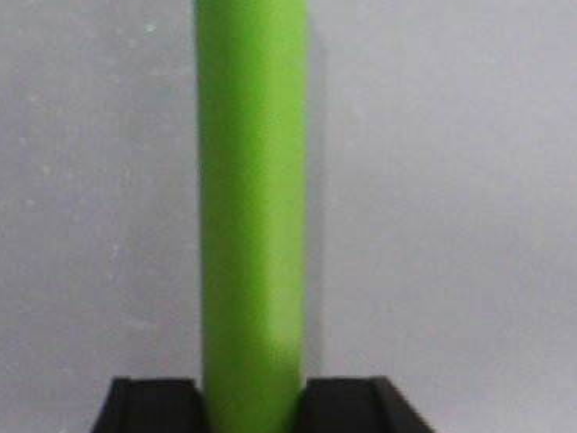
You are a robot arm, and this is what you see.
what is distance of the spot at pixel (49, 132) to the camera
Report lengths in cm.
13.5
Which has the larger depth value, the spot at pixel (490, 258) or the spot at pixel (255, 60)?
spot at pixel (490, 258)
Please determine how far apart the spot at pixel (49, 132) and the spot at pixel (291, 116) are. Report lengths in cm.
5.6
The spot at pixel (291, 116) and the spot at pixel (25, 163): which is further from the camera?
spot at pixel (25, 163)
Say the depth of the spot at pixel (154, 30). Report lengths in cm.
13.3
